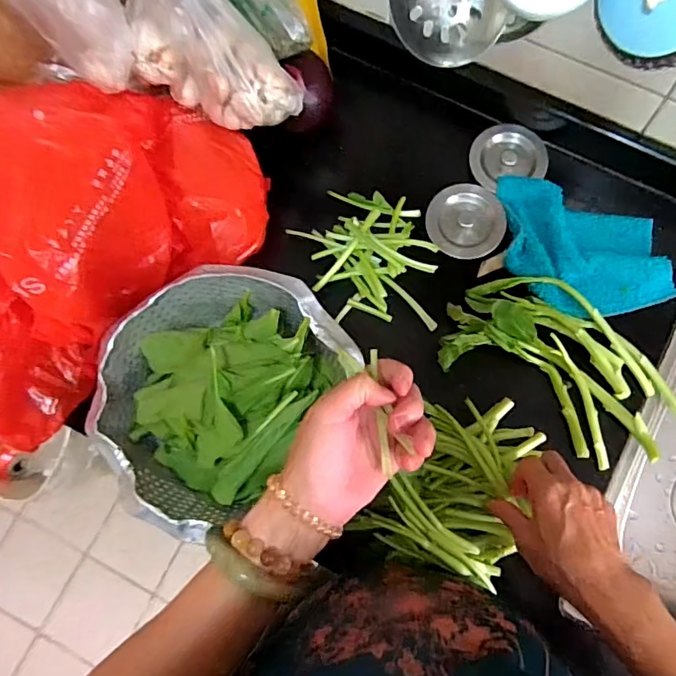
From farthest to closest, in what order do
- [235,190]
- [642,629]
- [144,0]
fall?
[235,190] > [144,0] > [642,629]

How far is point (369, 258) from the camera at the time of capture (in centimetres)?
57.7

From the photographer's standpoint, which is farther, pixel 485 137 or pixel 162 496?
pixel 485 137

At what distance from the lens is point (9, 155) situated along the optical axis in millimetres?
394

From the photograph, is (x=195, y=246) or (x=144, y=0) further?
(x=195, y=246)

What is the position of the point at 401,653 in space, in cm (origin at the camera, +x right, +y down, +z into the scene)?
(3.4, 16.7, 26.3)

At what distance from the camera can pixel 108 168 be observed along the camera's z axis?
43.1 centimetres

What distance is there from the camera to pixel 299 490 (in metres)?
0.347

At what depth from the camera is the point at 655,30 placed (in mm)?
263

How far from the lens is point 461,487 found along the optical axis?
49.4 centimetres

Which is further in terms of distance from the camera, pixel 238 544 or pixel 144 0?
pixel 144 0

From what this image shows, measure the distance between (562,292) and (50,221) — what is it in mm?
467

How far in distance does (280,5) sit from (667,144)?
1.368ft

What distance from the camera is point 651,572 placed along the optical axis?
26.77 inches

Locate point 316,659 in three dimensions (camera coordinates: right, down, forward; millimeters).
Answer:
(-11, 180, 284)

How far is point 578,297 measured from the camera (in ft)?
1.753

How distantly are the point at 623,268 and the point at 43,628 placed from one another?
1578mm

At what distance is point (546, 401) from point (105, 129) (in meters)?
0.466

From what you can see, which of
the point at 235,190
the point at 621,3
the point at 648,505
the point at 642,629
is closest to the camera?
the point at 621,3

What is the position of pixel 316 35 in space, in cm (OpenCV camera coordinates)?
(-1.9, -32.3, 58.4)

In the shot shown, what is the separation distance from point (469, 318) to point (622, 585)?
0.932 ft

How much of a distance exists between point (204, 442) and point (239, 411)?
0.152ft

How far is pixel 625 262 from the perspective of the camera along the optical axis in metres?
0.544
